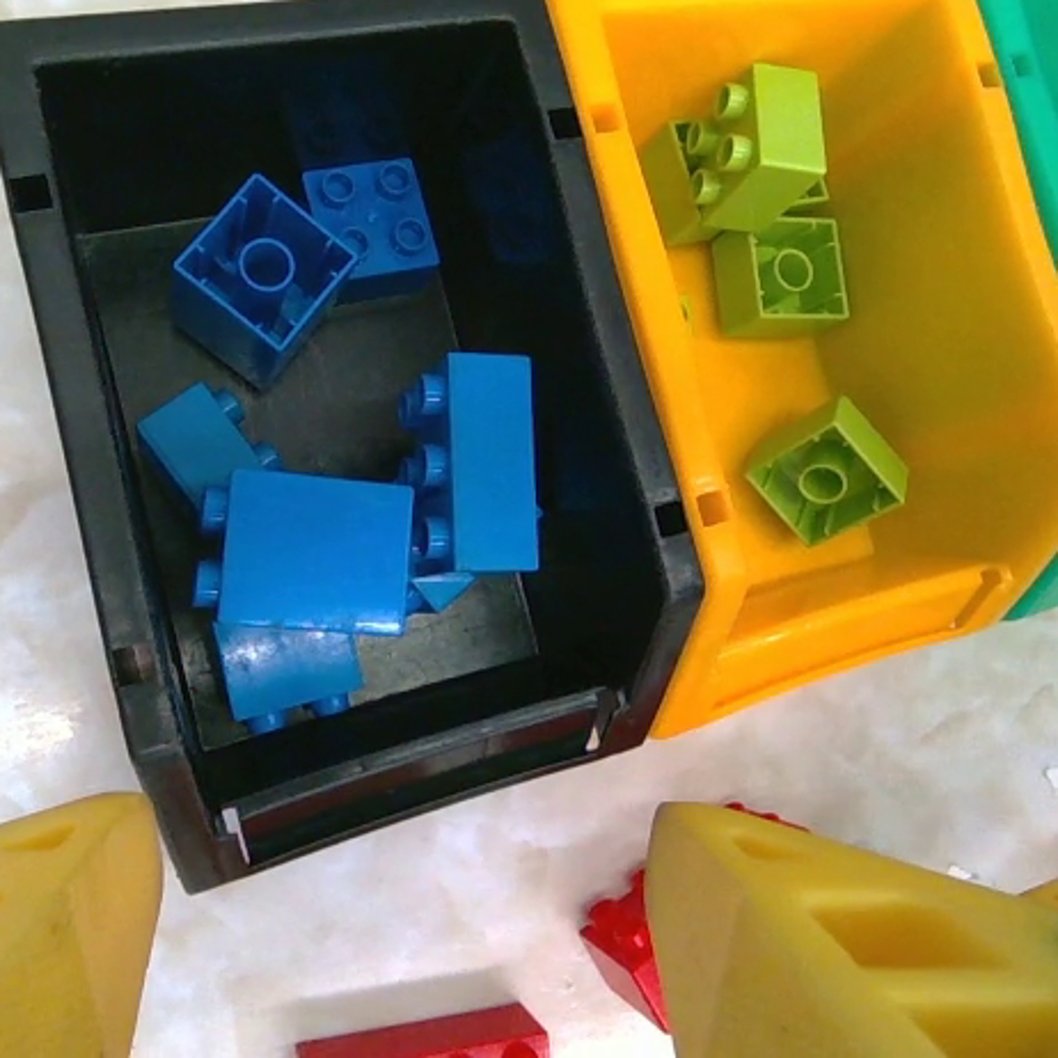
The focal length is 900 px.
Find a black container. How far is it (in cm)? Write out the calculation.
Pixel: (133, 117)
Endpoints: (267, 6), (445, 802)
Size in the image = sqrt((445 - 267)**2 + (802 - 6)**2) = 816 px
Real size ~ 18.1 cm
Distance = focal length * real size / size in the image = 900 * 18.1 / 816 = 20.0 cm
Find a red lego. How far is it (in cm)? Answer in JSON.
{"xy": [619, 937], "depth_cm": 23.7}
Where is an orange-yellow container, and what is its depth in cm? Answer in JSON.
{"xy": [958, 353], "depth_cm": 24.6}
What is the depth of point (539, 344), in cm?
21.7
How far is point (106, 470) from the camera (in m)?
0.164
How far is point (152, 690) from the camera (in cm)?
16.2
